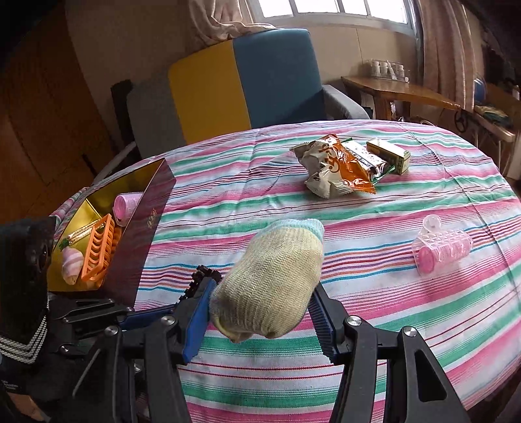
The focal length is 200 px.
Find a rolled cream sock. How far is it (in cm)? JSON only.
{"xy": [274, 280], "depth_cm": 8.6}
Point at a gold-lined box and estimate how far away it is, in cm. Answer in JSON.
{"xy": [153, 208], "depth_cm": 27.4}
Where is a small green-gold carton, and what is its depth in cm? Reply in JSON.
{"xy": [391, 155], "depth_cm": 23.7}
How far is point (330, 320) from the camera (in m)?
0.077
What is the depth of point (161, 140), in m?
1.003
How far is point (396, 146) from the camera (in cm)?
24.0
